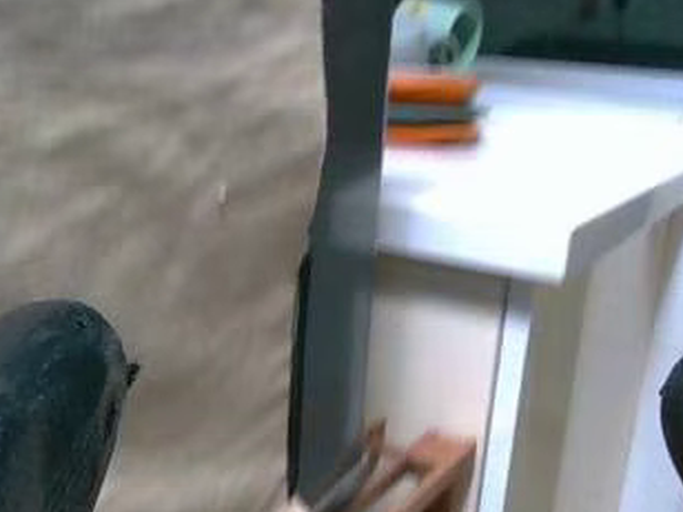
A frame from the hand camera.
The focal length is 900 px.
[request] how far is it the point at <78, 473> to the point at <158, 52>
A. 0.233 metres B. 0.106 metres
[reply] A
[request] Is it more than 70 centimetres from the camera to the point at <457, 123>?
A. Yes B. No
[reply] A
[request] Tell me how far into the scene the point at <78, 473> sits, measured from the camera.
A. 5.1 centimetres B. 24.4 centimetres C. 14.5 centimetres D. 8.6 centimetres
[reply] D
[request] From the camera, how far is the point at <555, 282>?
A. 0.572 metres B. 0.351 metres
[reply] A
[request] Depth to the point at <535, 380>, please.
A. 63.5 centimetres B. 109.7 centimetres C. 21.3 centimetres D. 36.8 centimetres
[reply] A
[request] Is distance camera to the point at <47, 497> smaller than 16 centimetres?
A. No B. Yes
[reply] B
